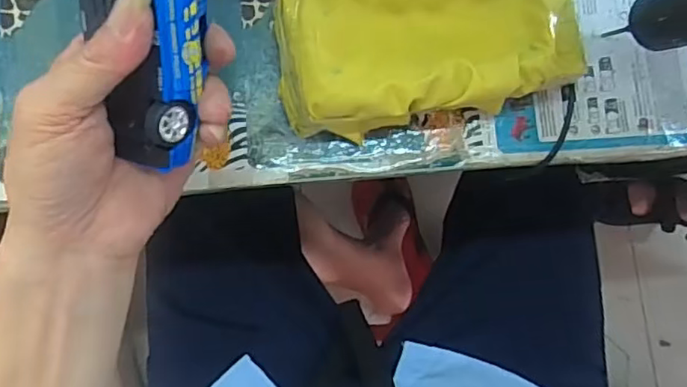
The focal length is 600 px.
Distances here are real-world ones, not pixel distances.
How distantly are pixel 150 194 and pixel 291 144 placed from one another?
0.097 m

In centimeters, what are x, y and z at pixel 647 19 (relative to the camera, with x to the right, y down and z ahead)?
(16.0, -9.3, 31.1)

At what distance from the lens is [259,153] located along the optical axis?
1.138ft

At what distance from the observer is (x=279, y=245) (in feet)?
1.966

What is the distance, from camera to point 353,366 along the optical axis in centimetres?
52.3

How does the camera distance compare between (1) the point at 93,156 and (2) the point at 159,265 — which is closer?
(1) the point at 93,156

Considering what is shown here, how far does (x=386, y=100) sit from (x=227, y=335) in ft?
0.994

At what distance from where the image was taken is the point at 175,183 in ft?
0.959

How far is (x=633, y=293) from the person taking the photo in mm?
1141

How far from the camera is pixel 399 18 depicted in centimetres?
33.3

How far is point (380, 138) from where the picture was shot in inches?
13.97

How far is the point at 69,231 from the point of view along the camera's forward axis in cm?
25.7

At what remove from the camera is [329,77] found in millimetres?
309

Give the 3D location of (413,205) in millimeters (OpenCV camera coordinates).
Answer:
(123, 17, 1080)

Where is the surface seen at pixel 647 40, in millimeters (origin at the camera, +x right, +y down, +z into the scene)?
(162, -82, 315)

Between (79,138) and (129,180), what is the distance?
0.134 ft

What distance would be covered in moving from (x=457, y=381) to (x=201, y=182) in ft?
0.920

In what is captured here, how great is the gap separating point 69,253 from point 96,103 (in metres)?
0.069

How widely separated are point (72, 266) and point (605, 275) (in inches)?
43.78
